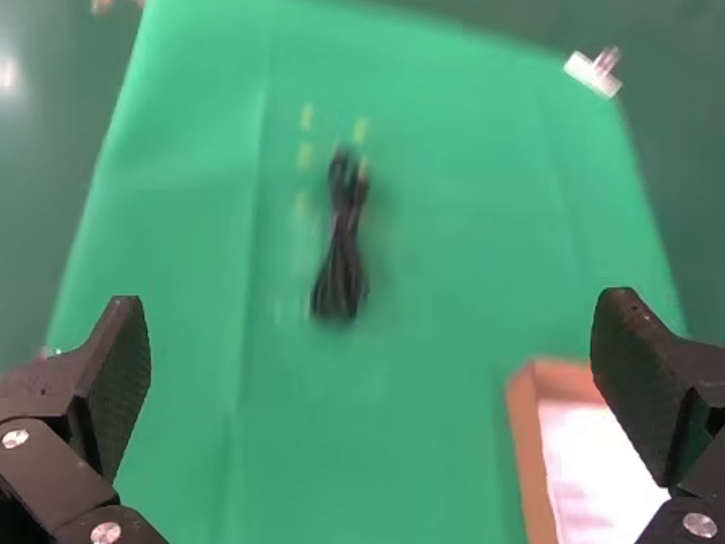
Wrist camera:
Tell me the distance between the camera and the surface at [372, 263]. A rough figure will do.

~0.64 m

Which object has the greater depth, the surface at [469, 479] or the surface at [493, 320]?

The surface at [493, 320]

Is the surface at [156, 481] set back farther from the camera than the surface at [508, 164]? Return a boolean.

False

